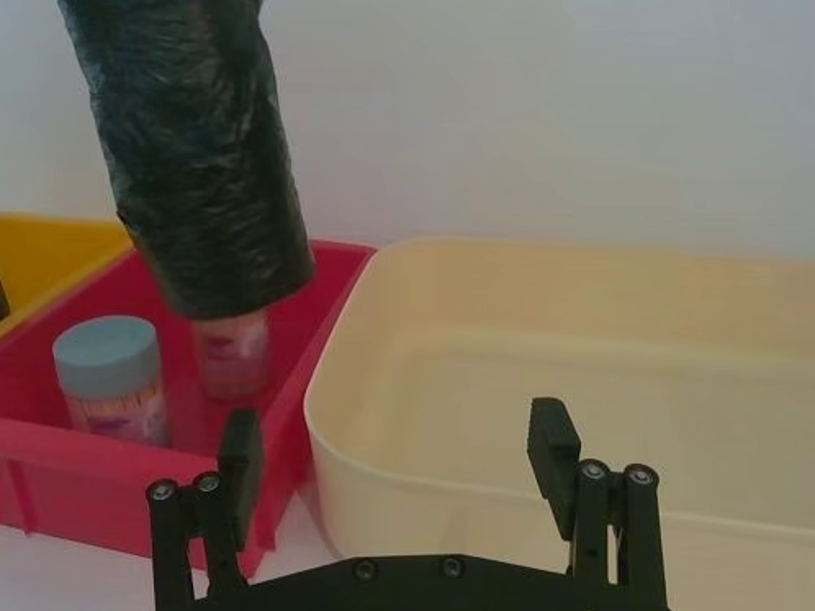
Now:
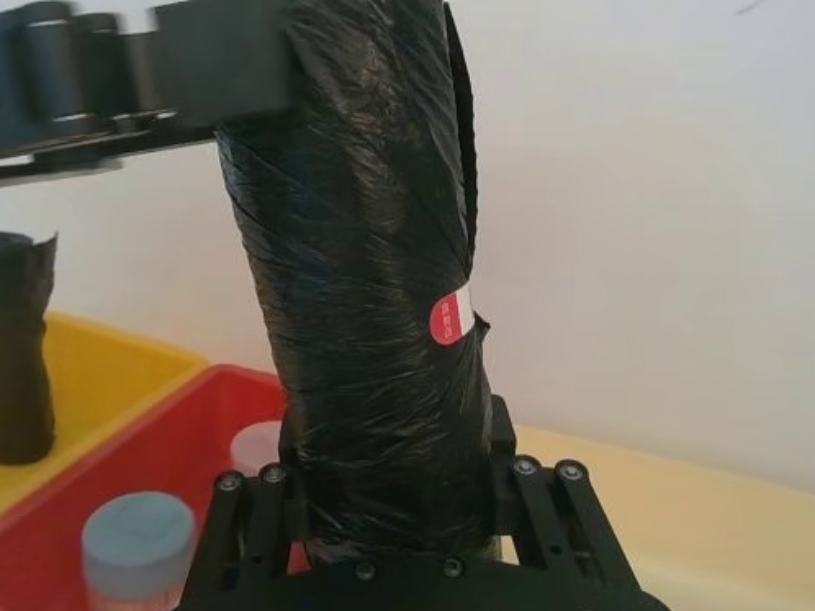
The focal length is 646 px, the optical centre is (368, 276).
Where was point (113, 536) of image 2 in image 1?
[83, 346]
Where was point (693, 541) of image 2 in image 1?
[614, 312]
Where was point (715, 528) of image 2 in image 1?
[633, 297]
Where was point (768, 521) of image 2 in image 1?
[676, 282]
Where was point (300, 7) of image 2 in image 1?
moved
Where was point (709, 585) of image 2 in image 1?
[631, 347]
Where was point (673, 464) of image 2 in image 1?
[592, 249]
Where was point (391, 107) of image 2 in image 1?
moved
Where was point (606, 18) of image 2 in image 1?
out of view
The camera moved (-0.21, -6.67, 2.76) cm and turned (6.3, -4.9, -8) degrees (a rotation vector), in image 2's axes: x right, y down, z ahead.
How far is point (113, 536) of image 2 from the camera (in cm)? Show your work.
Same point in image 1: (83, 346)
Lens distortion: small
Without the rotation = (83, 346) rotated by (-6.3, 4.9, 8) degrees = (131, 379)
Parallax in y = 379 − 536 = -157 px
Pixels from centre = 379 − 276 = 103 px
Depth = (focal length × move down − pixels from centre × move ahead) / parallax = (646 × (-6.67) − 103 × 2.76) / (-157) = (-4308.82 − 284.28) / (-157) = -4593.1 / (-157) = 29.3 cm
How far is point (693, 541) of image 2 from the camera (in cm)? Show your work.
Same point in image 1: (614, 312)
Lens distortion: small
Without the rotation = (614, 312) rotated by (-6.3, 4.9, 8) degrees = (671, 426)
Parallax in y = 426 − 541 = -115 px
Pixels from centre = 426 − 276 = 150 px
Depth = (focal length × move down − pixels from centre × move ahead) / parallax = (646 × (-6.67) − 150 × 2.76) / (-115) = (-4308.82 − 414) / (-115) = -4722.82 / (-115) = 41.1 cm
